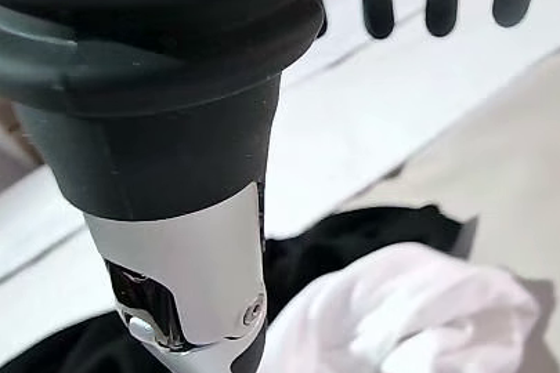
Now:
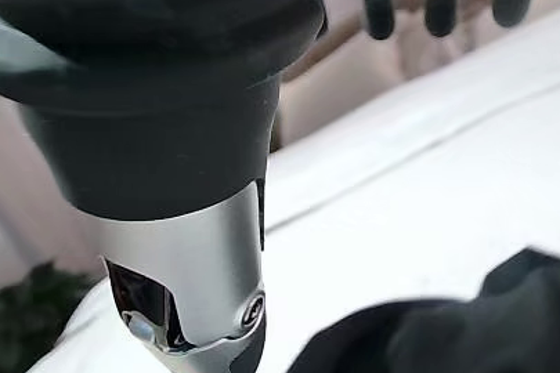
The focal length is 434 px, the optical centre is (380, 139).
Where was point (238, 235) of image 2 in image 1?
on the gripper
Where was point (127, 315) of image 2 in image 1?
on the gripper
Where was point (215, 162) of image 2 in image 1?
on the gripper
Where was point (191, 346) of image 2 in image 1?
on the gripper
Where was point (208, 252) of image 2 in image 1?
on the gripper
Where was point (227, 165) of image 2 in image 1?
on the gripper
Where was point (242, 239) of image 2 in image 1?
on the gripper
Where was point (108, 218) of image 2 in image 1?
on the gripper
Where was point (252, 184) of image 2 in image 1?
on the gripper
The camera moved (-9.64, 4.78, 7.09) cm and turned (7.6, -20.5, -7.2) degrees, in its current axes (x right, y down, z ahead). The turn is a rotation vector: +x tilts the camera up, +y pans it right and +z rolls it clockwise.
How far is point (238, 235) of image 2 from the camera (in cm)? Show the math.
In image 1: it moves with the camera, so can't triangulate
Depth by eye ≈ 7.2 cm
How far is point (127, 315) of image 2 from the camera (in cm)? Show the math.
In image 1: it moves with the camera, so can't triangulate
Depth by eye ≈ 7.7 cm
